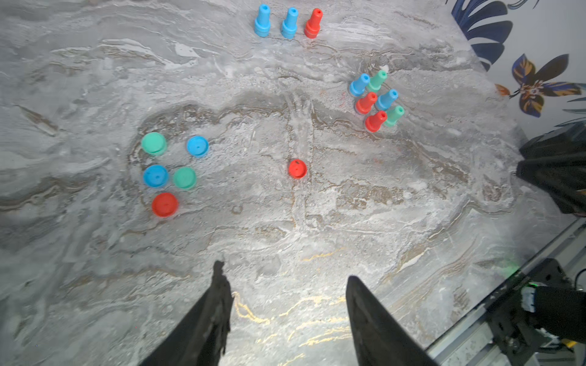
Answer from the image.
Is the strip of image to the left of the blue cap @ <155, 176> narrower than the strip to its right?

yes

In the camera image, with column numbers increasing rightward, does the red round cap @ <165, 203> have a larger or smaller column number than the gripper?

smaller

